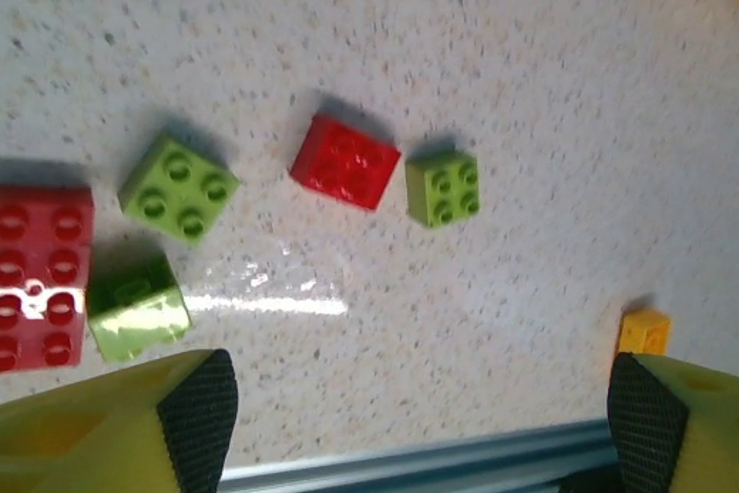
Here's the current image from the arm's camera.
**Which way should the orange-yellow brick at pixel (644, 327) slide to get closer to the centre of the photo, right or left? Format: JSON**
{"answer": "left"}

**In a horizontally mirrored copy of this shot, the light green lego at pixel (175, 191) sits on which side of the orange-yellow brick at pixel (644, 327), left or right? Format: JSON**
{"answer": "right"}

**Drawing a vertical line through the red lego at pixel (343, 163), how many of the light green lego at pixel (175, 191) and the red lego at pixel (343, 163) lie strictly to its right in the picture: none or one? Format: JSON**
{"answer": "none"}

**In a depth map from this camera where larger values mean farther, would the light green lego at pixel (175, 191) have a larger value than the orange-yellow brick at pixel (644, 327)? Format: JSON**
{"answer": "no"}

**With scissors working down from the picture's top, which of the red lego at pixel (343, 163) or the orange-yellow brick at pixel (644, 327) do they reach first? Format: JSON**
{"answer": "the red lego"}

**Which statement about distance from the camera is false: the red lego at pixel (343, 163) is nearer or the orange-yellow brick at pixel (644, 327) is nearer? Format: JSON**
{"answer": "the orange-yellow brick is nearer"}

